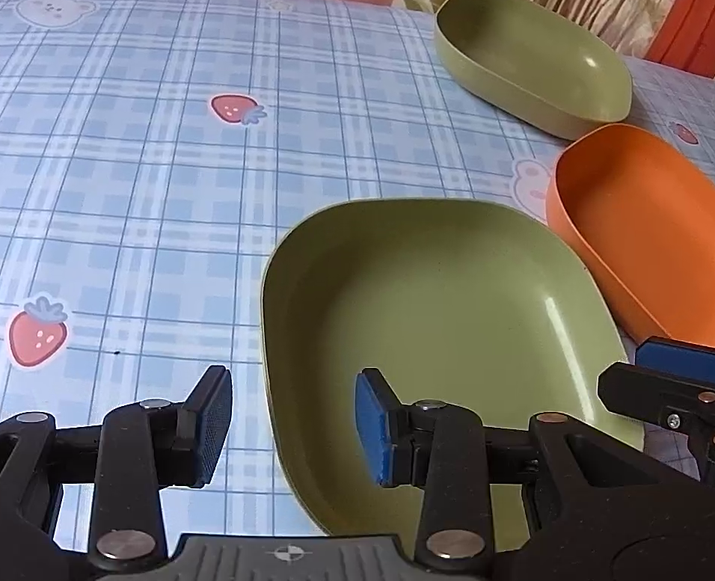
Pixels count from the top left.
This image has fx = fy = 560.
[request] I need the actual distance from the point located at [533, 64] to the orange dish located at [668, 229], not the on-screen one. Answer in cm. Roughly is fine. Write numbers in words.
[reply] sixteen centimetres
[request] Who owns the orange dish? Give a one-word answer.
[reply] Unknown
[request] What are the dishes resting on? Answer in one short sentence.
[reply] The dishes are resting on a checked cloth with a strawberry pattern.
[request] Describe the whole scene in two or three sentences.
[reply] Two olive green dishes and one orange dish sit on a blue and white checked cloth decorated with strawberries. All three dishes look empty. Black gripper jaws with blue pads reach in from the bottom and right of the view.
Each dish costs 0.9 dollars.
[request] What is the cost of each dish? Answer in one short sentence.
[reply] Each dish costs 0.9 dollars.
